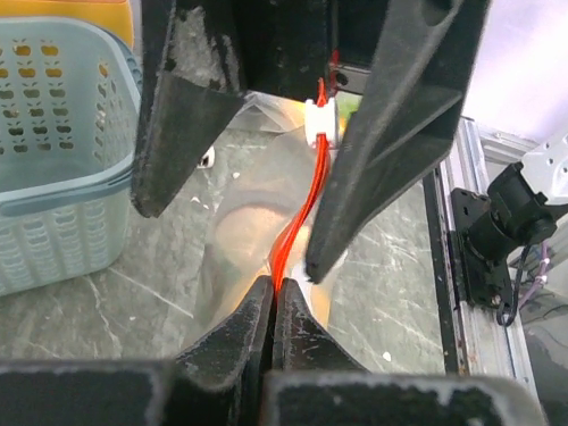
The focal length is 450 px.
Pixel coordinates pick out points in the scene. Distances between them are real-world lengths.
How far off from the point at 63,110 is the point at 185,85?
375 mm

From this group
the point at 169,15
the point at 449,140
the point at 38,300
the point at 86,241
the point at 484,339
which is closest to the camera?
the point at 169,15

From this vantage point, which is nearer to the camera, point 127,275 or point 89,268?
point 89,268

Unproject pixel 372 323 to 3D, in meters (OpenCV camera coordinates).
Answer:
(0.102, 0.127, 0.505)

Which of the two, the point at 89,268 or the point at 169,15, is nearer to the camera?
the point at 169,15

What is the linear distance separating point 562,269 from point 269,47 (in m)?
1.27

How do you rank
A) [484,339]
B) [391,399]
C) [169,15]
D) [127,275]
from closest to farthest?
[391,399] < [169,15] < [127,275] < [484,339]

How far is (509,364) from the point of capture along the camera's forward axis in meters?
0.52

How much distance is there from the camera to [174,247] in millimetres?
496

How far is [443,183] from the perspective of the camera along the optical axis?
2.253ft

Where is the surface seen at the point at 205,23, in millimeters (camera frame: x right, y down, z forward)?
(-27, -65, 156)

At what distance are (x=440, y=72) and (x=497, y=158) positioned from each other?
75.7 cm

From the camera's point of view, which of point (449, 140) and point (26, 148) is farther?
point (26, 148)

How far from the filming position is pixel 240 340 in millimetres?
90

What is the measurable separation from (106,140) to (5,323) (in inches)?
7.85

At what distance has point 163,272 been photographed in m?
0.47

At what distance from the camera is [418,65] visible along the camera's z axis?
11.4cm

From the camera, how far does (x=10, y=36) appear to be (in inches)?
15.53

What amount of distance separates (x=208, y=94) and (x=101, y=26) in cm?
30.2

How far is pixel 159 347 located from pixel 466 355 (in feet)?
1.16

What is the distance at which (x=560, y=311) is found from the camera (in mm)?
1025

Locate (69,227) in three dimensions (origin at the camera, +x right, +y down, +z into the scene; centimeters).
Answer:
(-17.1, 1.2, 35.9)

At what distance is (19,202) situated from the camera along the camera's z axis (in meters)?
0.29
